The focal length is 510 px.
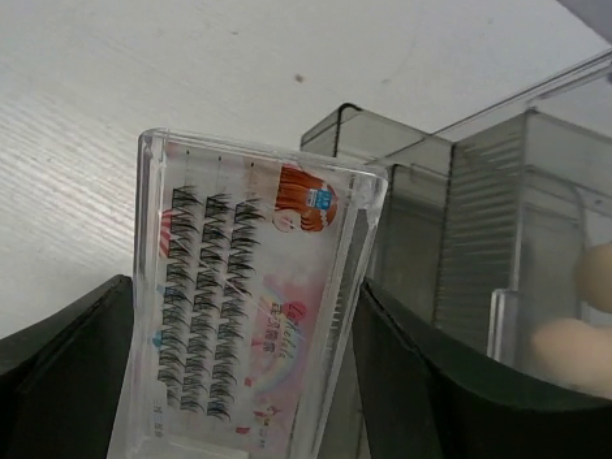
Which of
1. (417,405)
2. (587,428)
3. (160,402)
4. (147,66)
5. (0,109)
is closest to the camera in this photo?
(587,428)

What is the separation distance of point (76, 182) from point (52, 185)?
13 mm

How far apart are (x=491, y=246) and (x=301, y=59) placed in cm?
20.9

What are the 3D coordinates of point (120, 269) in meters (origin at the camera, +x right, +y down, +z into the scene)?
(-0.114, 0.025, 0.304)

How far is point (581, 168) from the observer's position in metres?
0.253

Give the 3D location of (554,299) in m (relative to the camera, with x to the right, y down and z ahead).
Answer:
(0.126, 0.036, 0.269)

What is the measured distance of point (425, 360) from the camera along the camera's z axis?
88 mm

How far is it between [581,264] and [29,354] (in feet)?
0.921

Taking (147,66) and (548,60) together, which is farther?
(548,60)

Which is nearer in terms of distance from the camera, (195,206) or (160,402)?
(195,206)

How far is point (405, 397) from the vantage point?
0.314 ft

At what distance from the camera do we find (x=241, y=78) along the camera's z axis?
35.3cm

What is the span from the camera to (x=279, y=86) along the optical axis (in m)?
0.364

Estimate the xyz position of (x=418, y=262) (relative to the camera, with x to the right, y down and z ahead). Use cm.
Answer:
(6.1, 1.8, 28.5)

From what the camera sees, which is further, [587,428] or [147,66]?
[147,66]

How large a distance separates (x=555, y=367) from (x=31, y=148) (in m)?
0.311

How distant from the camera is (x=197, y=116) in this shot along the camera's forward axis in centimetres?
33.6

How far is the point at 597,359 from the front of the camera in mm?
262

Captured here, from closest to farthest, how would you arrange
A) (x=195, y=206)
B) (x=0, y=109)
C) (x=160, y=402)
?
(x=195, y=206) → (x=160, y=402) → (x=0, y=109)

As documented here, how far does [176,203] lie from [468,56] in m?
0.383

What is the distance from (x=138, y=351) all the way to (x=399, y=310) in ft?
0.255

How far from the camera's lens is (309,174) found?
128 mm

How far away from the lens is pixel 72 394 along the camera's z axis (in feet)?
0.313
